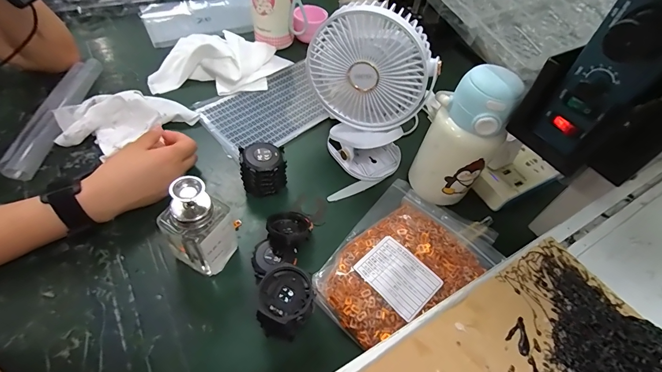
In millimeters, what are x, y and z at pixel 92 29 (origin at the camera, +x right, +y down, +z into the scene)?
(-435, -285, 623)

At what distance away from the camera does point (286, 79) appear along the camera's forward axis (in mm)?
570

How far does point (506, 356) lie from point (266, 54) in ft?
1.851

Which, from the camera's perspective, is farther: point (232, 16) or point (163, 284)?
point (232, 16)

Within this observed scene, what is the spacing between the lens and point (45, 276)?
1.149 feet

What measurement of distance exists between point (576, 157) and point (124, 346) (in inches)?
17.60

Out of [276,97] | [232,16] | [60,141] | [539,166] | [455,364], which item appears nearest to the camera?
[455,364]

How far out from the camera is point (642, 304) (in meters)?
0.244

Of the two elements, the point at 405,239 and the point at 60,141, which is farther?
the point at 60,141

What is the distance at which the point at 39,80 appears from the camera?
518mm

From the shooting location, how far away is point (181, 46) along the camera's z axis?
56.5cm

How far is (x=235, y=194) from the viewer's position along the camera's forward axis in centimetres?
44.1

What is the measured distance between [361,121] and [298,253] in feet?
0.629

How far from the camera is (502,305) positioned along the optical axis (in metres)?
0.228

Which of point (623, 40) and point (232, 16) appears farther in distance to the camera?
point (232, 16)

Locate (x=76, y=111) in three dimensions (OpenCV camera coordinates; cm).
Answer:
(-33.8, -9.9, 45.5)

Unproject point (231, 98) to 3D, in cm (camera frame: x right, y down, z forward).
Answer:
(-15.7, -13.8, 53.7)

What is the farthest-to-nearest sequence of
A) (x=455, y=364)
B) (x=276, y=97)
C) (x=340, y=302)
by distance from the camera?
(x=276, y=97) → (x=340, y=302) → (x=455, y=364)

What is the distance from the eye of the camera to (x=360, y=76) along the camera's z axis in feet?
1.320

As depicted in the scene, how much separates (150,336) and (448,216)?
361 mm

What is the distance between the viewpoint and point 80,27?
612 mm

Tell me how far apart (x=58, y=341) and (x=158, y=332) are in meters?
0.086

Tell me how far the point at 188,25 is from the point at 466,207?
0.598 metres
